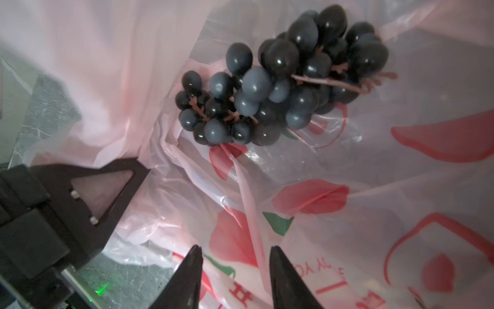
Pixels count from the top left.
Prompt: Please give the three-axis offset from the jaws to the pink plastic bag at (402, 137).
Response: right: 12.7 centimetres; up: 3.9 centimetres; forward: 5.9 centimetres

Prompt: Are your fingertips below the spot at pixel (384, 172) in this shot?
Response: yes

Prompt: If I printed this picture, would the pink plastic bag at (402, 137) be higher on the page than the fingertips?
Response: yes

